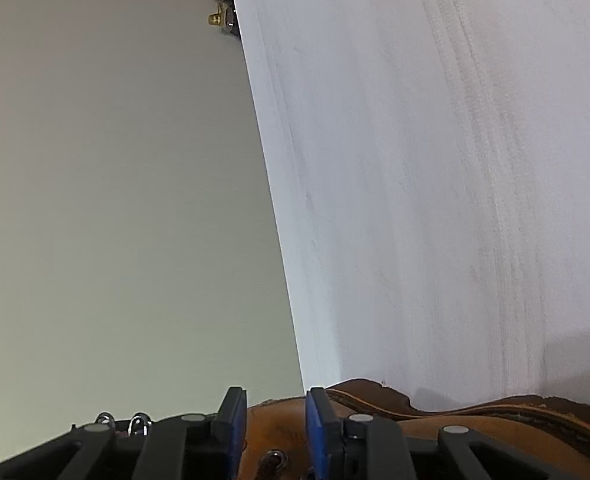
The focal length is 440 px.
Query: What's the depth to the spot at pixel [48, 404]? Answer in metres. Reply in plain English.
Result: Measured from the camera, the spot at pixel [48, 404] is 1.32 m away.
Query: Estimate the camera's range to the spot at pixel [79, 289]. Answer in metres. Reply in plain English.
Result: Measured from the camera, the spot at pixel [79, 289] is 1.42 m away.
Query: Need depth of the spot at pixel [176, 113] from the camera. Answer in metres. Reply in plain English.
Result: The z-distance from the camera to the spot at pixel [176, 113] is 1.60 m.
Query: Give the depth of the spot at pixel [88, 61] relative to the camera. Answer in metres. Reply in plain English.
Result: The z-distance from the camera to the spot at pixel [88, 61] is 1.48 m.
